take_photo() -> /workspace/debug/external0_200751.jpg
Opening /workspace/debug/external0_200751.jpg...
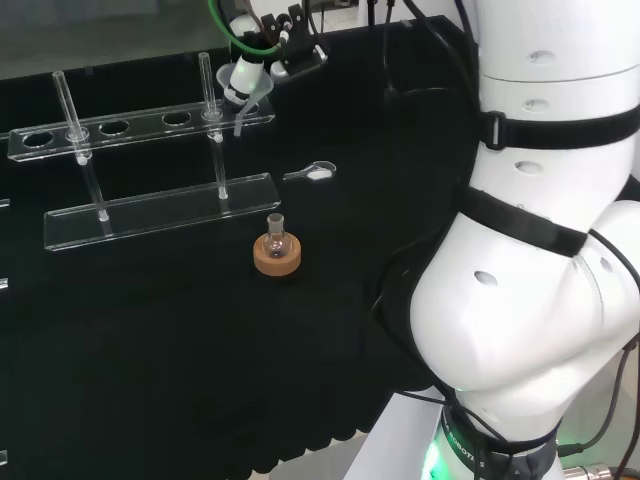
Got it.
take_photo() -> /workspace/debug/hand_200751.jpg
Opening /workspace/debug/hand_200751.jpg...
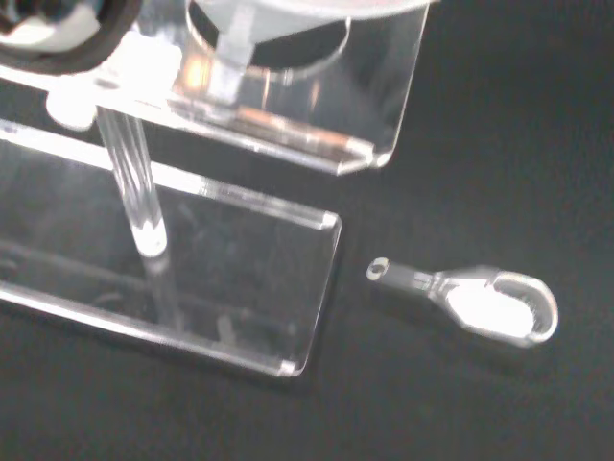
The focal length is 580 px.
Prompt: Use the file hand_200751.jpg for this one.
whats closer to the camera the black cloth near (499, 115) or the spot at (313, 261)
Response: spot at (313, 261)

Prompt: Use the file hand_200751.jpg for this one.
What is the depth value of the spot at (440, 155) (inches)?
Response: 15.1

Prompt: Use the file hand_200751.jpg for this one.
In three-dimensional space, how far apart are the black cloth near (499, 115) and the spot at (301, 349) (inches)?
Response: 8.5

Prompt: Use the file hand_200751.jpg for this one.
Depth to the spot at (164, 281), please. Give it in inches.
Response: 12.6

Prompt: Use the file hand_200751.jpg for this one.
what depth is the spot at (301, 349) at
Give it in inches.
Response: 12.3

